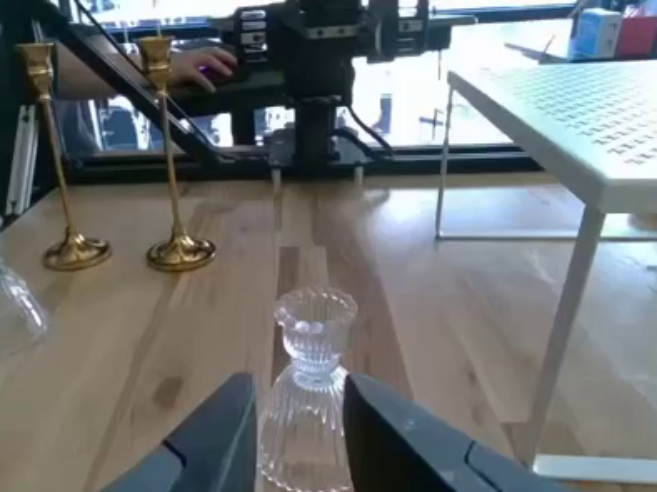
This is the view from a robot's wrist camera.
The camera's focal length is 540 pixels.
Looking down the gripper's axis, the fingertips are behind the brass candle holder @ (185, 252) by 0.400 meters.
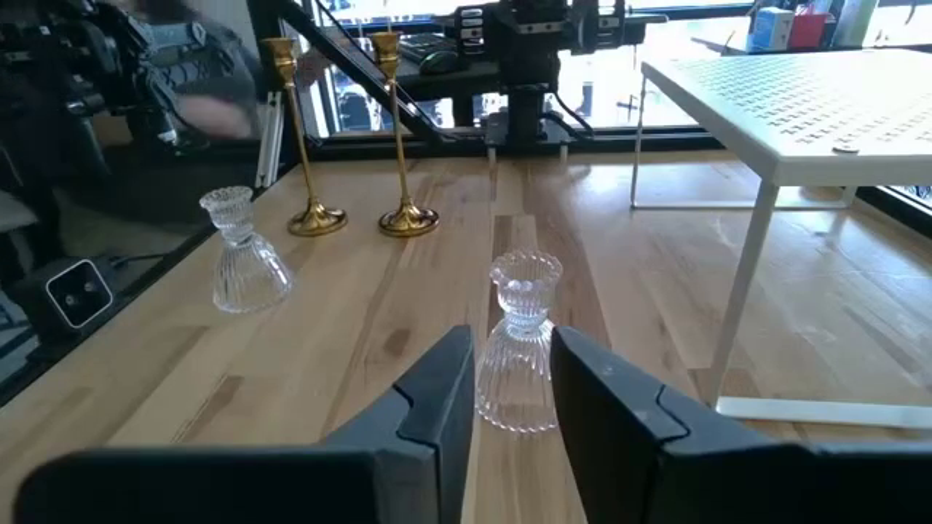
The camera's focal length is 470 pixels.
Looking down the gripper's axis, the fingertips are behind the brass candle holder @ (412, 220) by 0.400 meters.
